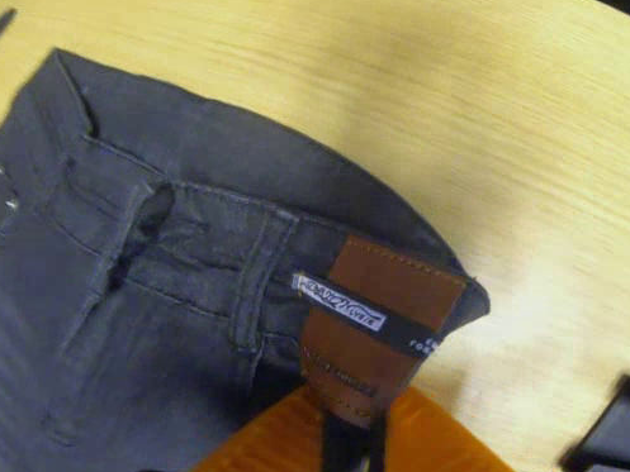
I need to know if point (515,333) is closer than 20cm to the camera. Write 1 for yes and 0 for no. 1
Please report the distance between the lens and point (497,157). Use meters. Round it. Depth: 0.15m.
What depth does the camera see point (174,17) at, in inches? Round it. Approximately 8in.
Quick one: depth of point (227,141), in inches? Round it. 7in or so.
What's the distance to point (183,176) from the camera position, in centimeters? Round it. It's roughly 18cm from the lens.
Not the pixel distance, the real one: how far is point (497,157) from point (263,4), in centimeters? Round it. Best guess: 16cm.
